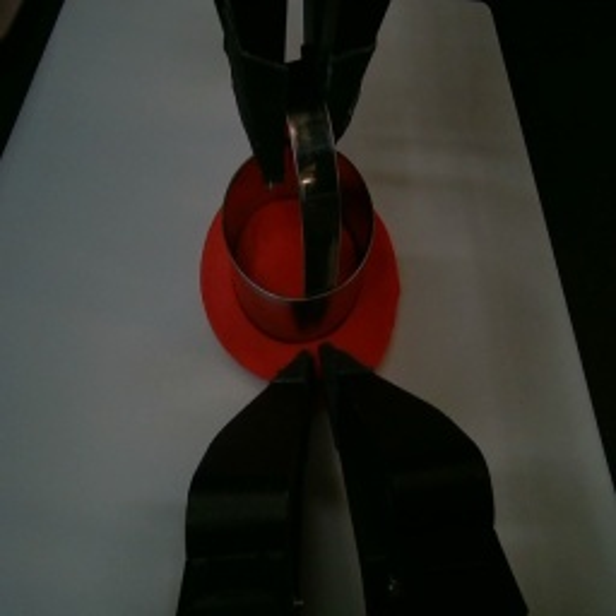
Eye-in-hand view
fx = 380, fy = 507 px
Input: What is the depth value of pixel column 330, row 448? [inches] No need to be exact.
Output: About 5 inches.
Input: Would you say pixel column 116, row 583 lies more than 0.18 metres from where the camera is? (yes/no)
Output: No.
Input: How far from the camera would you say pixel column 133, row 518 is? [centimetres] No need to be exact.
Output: About 13 centimetres.
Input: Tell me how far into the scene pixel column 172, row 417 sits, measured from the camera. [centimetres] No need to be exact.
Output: About 14 centimetres.
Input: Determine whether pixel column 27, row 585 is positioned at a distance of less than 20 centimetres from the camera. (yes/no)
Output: Yes.
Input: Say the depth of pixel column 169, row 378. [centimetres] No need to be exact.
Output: About 14 centimetres.
